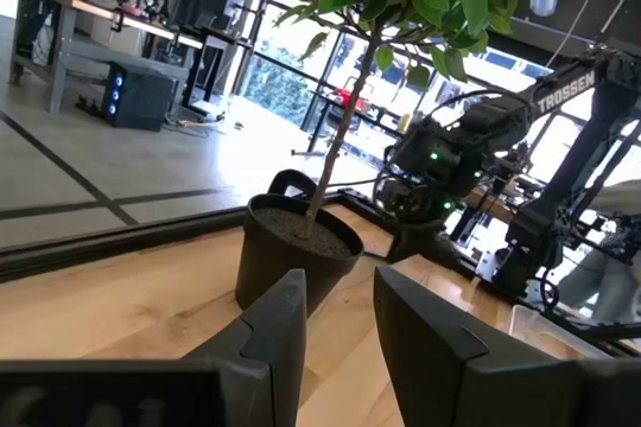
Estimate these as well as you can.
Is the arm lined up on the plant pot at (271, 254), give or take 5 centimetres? no
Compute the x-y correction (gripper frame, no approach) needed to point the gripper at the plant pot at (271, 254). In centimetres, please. left: 3.9 centimetres / down: 8.9 centimetres
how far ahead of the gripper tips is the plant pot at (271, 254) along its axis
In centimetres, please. around 20.8 centimetres
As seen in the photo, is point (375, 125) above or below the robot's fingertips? above
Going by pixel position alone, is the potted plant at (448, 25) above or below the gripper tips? above
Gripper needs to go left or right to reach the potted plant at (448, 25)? right
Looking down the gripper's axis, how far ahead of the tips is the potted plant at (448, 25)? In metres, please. around 0.219 metres
